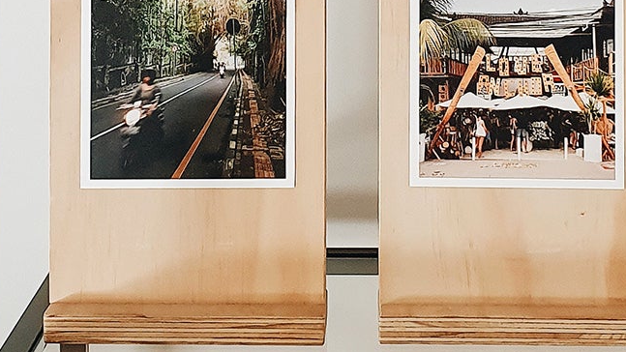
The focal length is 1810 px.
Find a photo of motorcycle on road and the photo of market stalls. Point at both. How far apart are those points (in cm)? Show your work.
Photo of motorcycle on road: at (188, 83), depth ≈ 112.0 cm
Photo of market stalls: at (518, 83), depth ≈ 112.2 cm
Gap across the image ≈ 20.4 cm
Depth gap = 112.2 - 112.0 = 0.2 cm
Distance = √(gap across the image² + depth gap²) = √(20.4² + 0.2²) = 20.4 cm
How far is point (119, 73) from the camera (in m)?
1.11
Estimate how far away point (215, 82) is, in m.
1.12
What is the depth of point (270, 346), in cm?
112.7
